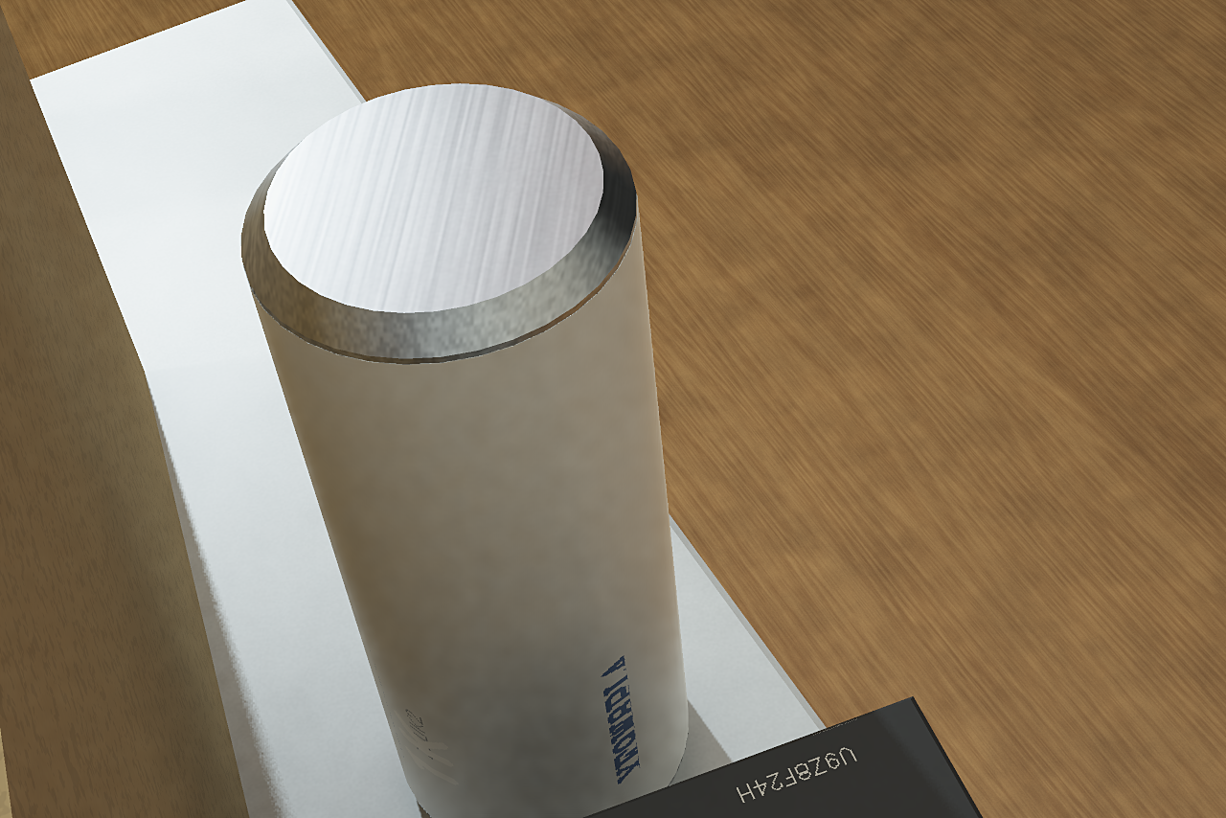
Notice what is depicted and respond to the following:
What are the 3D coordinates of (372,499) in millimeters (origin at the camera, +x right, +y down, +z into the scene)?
(-33, 12, 257)

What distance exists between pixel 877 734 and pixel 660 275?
136.5cm

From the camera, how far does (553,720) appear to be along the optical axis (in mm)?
294

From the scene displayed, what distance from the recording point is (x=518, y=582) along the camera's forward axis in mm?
267

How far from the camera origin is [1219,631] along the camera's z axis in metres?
1.32

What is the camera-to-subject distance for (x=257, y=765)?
0.35 meters

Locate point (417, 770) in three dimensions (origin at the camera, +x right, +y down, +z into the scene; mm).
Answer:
(-33, 62, 319)

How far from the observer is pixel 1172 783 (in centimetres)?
124.7

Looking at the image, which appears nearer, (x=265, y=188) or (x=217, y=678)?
(x=265, y=188)

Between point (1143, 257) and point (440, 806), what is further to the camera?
point (1143, 257)

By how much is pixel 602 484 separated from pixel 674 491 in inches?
46.85

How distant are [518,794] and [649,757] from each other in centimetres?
2.4

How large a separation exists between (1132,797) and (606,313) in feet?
3.58

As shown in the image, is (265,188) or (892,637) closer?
(265,188)

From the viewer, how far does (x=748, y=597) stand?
54.21 inches

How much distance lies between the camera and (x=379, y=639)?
289 millimetres

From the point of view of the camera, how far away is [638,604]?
0.29m

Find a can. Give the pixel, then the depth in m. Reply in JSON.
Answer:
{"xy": [484, 440], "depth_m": 0.244}
